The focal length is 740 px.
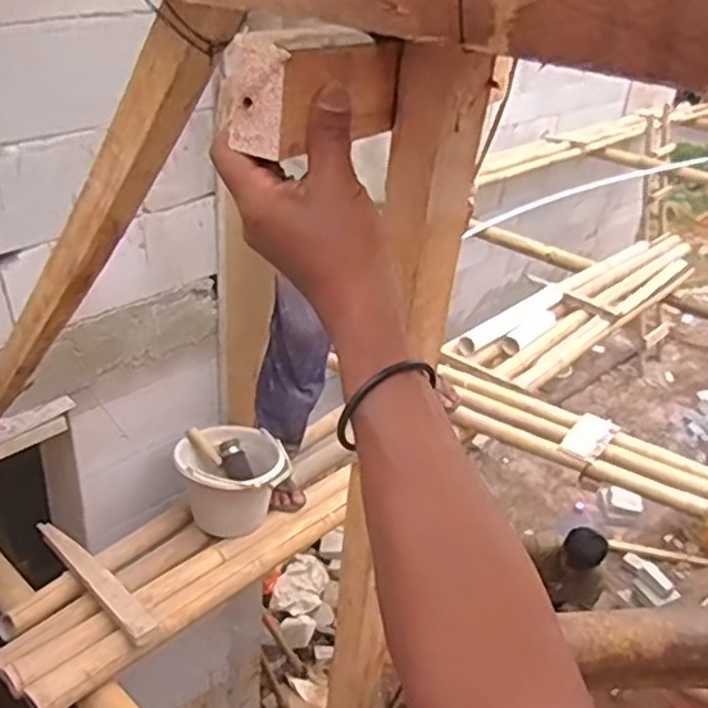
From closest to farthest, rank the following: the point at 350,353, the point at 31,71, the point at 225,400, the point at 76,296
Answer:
the point at 350,353
the point at 76,296
the point at 31,71
the point at 225,400

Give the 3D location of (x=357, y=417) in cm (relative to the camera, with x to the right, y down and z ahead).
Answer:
(0.1, 3.3, 37.5)

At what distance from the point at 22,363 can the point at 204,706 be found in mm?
1986

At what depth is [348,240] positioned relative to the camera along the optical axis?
38.3 centimetres

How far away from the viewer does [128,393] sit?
1.793 m

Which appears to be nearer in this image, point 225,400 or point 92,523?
point 92,523

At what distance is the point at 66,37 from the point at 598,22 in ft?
4.395

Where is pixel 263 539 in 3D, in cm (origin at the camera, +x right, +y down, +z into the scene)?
(-23.5, 48.1, 187.2)

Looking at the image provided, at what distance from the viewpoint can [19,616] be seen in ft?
4.961

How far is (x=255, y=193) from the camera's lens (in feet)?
1.303

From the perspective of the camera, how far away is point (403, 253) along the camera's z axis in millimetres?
490

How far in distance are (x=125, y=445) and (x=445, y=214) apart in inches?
58.89

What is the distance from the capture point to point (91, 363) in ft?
5.491

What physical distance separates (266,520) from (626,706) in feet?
3.688

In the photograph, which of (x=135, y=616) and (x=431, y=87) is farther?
(x=135, y=616)

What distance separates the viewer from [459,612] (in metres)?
0.322

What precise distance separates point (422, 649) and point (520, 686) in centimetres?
4.4

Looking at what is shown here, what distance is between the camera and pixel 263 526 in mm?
1893

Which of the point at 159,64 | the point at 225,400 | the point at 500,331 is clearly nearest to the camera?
the point at 159,64

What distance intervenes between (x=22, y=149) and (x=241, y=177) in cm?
119.3

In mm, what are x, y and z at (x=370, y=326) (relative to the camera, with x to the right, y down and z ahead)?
(8, -14, 380)

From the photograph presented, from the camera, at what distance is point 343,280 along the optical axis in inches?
15.00

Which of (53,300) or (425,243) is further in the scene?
(53,300)
